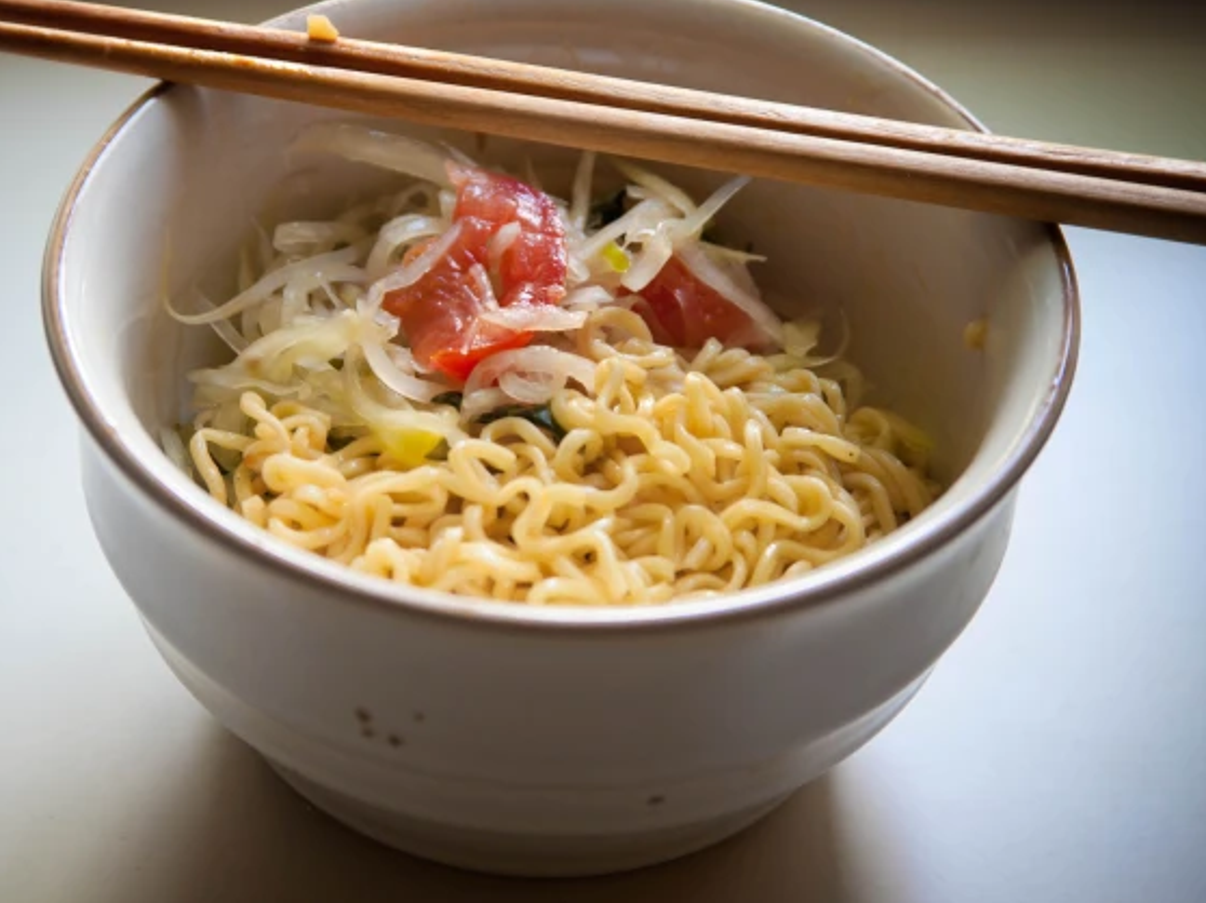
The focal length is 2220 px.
The tomato slice seen at (467, 288) — depth? I need it in cm.
=> 38.5 cm
Depth of the bowl rim seen at (508, 610) from the viewer? I need it in cm.
=> 29.7 cm
Tell me: point (809, 266) or point (1131, 178), which is nearer the camera?
=> Point (1131, 178)
What distance separates the white ceramic bowl seen at (511, 672) from the camera? I need it in cm.
=> 30.0 cm
Point (789, 605) — depth? I need it in cm.
=> 29.8 cm
